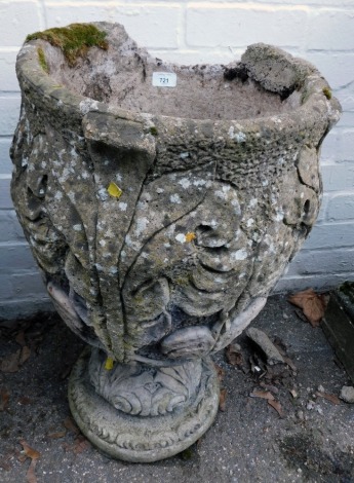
Operator: I'd like to know the distance between the circular stone foot at (141, 428) and the small stone fragment at (266, 345).
Robot: 0.36 meters
Operator: From this vantage point, how far off is the green moss patch at (73, 39)?
Robot: 1.32 meters
Operator: How much distance lies between the spot at pixel (91, 53) and the dead leaf at (310, 305), point to point?
Robot: 0.77 meters
Operator: I want to know how far the circular stone foot is from the camera.
Robot: 1.45 meters
Operator: depth check: the small stone fragment at (266, 345) beyond the spot at pixel (91, 53)?
Robot: yep
Operator: Can you tell how far the dead leaf at (310, 305) is from the camera?
Robot: 1.82 meters
Operator: camera to the spot at pixel (185, 338) distance pls
Robot: 1.22 meters
